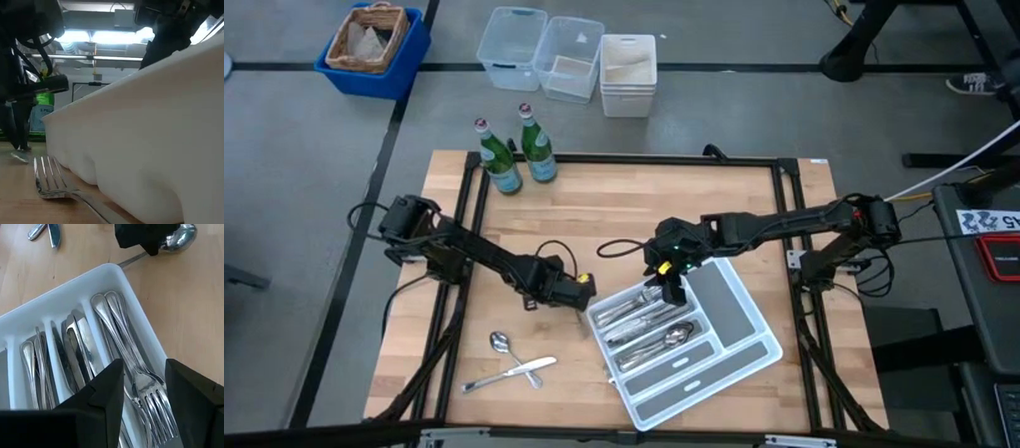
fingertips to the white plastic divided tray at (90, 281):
0.180 m
